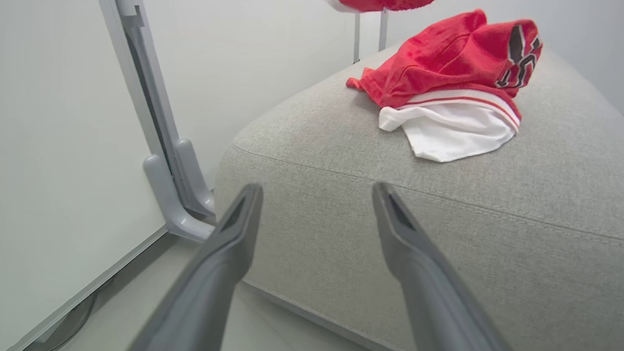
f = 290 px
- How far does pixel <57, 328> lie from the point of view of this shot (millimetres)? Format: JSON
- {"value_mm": 527}
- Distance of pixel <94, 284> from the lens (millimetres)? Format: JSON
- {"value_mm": 533}
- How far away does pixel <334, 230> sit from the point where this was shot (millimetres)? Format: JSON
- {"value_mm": 315}
